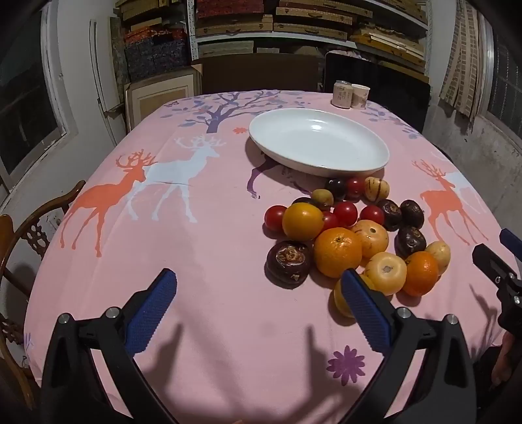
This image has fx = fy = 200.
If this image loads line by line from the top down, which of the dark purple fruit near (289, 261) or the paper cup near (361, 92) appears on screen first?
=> the paper cup
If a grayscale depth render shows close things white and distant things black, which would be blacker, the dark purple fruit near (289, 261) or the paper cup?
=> the paper cup
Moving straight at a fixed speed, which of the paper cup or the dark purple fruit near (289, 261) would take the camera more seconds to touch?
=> the paper cup
